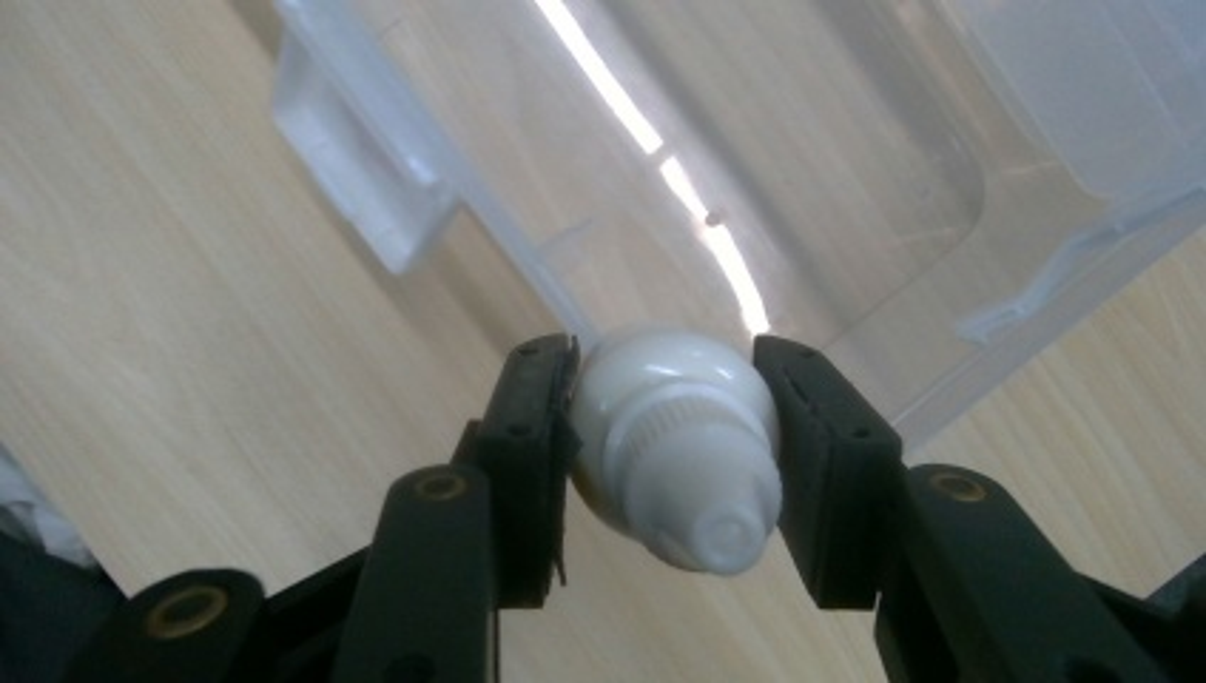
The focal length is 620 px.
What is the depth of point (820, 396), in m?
0.084
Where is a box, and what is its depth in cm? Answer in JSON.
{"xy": [877, 177], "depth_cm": 26.4}
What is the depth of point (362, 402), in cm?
25.3
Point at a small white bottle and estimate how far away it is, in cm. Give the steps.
Pixel: (672, 414)
Edges: (581, 451), (775, 451)
Size in pixels = 775 - 581 = 194 px
Physical size ≈ 2.6 cm
Depth = focal length · physical size / size in pixels = 620 · 2.6 / 194 = 8.3 cm
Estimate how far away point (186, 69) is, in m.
0.243
